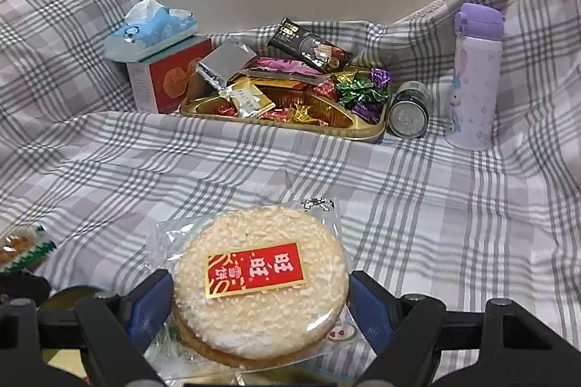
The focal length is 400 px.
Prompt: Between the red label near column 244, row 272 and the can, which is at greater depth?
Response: the can

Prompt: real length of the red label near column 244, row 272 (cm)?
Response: ~3.4 cm

